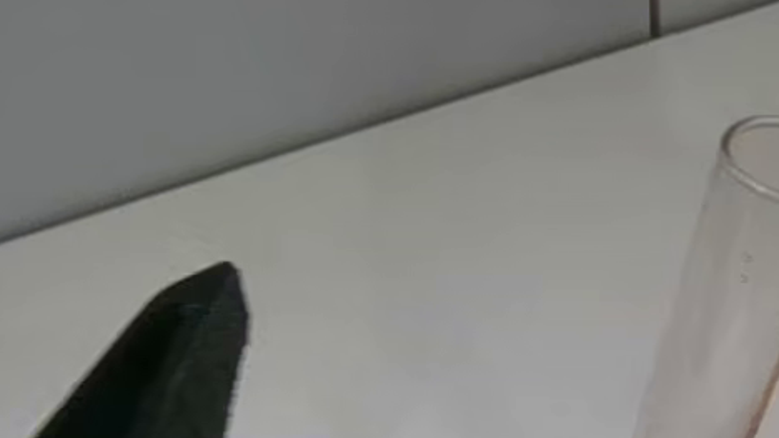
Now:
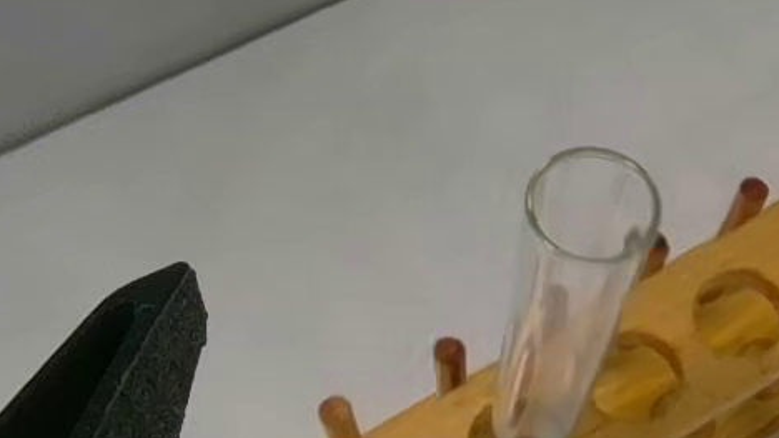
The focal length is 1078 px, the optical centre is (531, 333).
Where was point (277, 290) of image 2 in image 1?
out of view
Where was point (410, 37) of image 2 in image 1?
out of view
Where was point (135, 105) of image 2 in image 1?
out of view
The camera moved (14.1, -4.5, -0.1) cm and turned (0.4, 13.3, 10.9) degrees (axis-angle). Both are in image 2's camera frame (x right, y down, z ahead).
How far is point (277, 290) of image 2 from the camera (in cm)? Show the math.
In image 1: out of view, so can't triangulate
Depth ≈ 34.3 cm
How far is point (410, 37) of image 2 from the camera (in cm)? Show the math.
In image 1: out of view, so can't triangulate
Depth ≈ 38.4 cm
